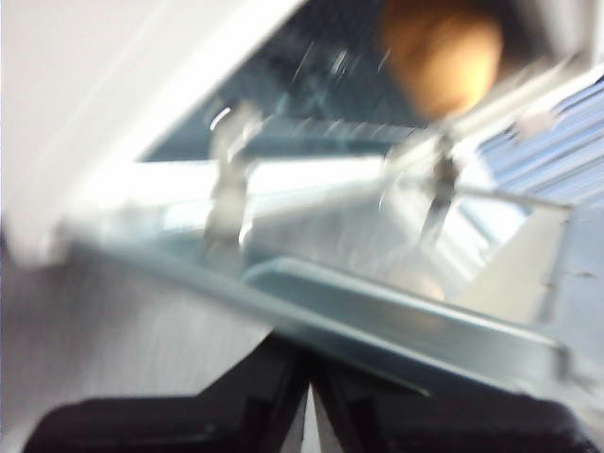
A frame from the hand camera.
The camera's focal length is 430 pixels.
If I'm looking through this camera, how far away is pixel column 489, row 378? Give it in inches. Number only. 3.2
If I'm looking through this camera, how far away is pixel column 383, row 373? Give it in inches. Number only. 3.4
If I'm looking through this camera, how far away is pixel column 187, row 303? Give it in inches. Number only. 8.6
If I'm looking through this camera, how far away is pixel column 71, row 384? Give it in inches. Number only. 6.5
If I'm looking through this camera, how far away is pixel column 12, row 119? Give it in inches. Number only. 4.9
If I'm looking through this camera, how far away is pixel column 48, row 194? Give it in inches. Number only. 4.9
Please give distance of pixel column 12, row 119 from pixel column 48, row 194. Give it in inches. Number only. 1.0
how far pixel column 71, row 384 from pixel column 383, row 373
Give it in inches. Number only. 5.4
